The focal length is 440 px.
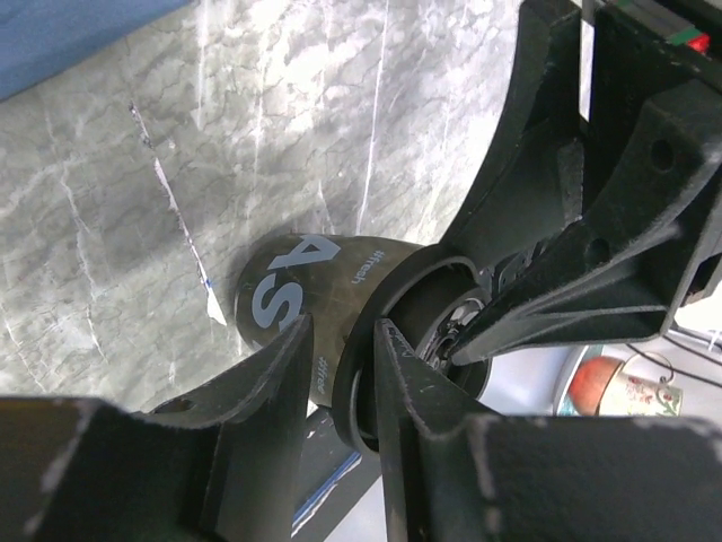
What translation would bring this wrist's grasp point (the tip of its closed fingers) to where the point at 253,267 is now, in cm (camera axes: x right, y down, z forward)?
(-4.5, -2.1, 6.4)

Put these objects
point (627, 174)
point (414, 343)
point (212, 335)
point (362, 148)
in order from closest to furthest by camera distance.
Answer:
point (627, 174) < point (414, 343) < point (212, 335) < point (362, 148)

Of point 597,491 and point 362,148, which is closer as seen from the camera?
point 597,491

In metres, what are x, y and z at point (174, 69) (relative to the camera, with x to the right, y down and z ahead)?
(-0.071, -0.078, 0.167)

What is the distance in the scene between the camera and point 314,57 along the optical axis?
210 mm

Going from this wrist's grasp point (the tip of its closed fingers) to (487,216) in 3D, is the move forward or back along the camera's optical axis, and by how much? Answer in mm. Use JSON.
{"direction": "forward", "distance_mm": 27}

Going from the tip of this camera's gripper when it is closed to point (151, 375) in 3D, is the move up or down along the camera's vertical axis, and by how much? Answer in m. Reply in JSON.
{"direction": "down", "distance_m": 0.029}

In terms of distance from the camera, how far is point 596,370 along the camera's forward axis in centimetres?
78.0

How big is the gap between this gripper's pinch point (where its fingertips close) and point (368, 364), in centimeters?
1.7

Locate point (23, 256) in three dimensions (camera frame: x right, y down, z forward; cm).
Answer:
(-11.6, -0.6, 15.0)

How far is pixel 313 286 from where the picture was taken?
17.7 centimetres

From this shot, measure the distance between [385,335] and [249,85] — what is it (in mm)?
133

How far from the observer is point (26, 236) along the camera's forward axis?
149 mm

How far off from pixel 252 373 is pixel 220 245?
0.124 m

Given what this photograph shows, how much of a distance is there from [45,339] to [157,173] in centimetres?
7.5

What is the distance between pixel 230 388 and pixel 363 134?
19.6cm

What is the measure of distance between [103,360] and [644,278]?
0.686 ft

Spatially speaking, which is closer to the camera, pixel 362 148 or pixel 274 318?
pixel 274 318

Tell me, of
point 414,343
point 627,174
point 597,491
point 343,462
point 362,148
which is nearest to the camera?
point 597,491

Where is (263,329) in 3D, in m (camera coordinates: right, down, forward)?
(-0.043, 0.025, 0.198)

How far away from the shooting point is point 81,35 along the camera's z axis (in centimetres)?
13.8

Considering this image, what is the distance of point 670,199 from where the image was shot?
0.102 metres

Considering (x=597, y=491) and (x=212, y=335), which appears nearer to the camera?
(x=597, y=491)

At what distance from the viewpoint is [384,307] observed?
152mm

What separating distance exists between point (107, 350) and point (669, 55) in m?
0.212

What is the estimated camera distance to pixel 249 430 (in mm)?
67

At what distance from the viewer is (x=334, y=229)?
0.257 meters
